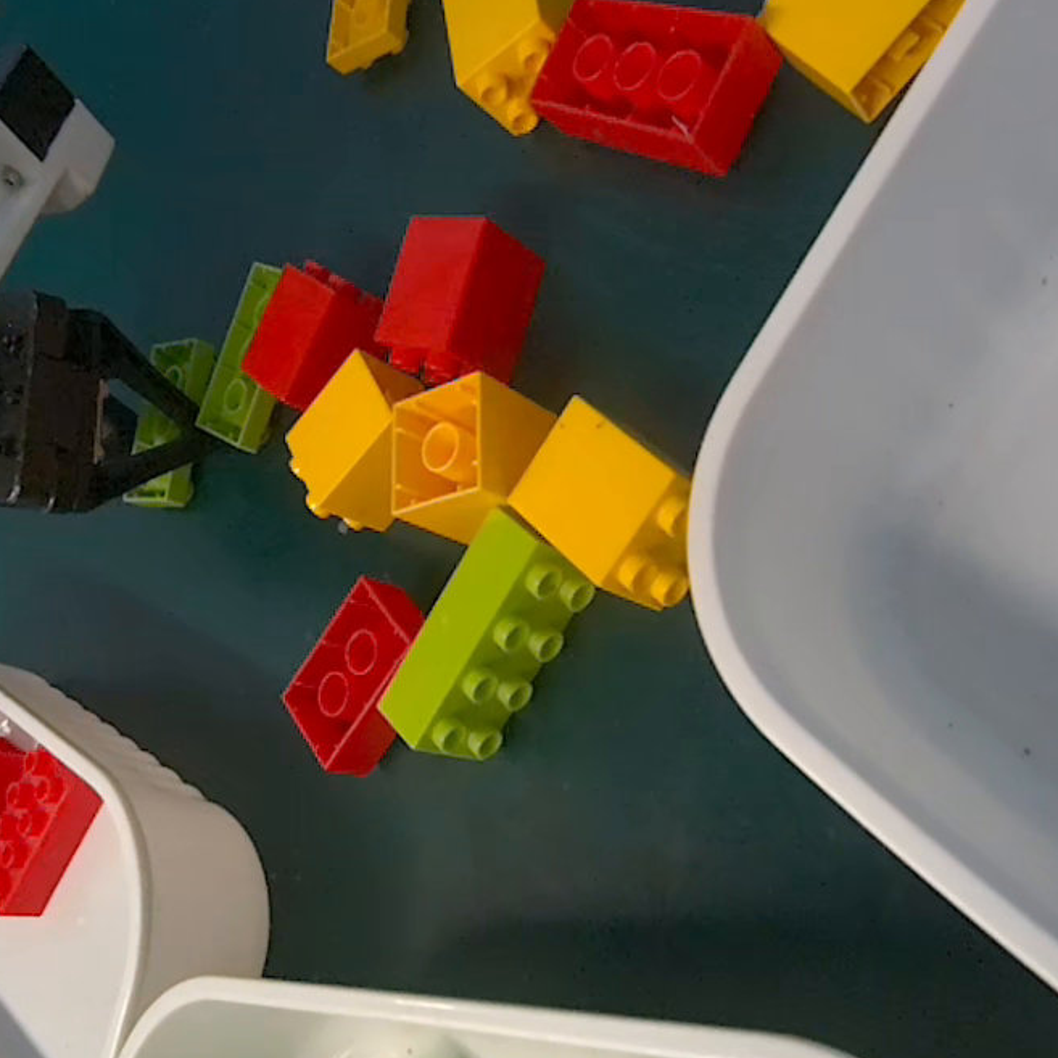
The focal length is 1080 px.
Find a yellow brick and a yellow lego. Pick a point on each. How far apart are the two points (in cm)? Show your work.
Yellow brick: pixel (598, 490), depth ≈ 26.8 cm
Yellow lego: pixel (867, 0), depth ≈ 26.1 cm
Difference in the image plane ≈ 12.6 cm
Depth difference = 26.8 − 26.1 = 0.7 cm
Distance = √(difference in the image plane² + depth difference²) = √(12.6² + 0.7²) = 12.6 cm
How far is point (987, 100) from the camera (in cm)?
19.9
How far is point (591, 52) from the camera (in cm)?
31.2
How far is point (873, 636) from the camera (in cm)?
23.3
